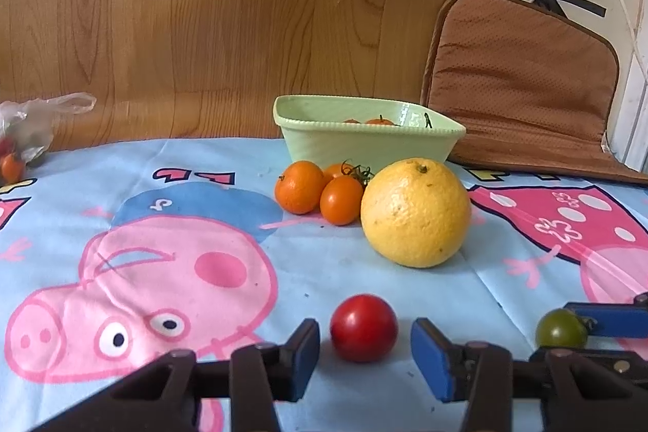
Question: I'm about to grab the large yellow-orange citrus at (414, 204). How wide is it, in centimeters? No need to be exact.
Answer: Roughly 6cm.

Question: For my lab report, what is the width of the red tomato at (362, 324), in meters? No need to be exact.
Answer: Roughly 0.03m.

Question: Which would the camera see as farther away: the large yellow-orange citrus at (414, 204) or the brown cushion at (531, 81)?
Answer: The brown cushion is further away.

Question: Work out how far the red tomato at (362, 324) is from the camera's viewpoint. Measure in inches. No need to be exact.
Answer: I'd estimate 6in.

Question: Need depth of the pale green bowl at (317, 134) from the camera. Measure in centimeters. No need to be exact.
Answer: 29cm, roughly.

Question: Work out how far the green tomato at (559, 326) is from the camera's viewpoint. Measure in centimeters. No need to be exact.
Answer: Close to 16cm.

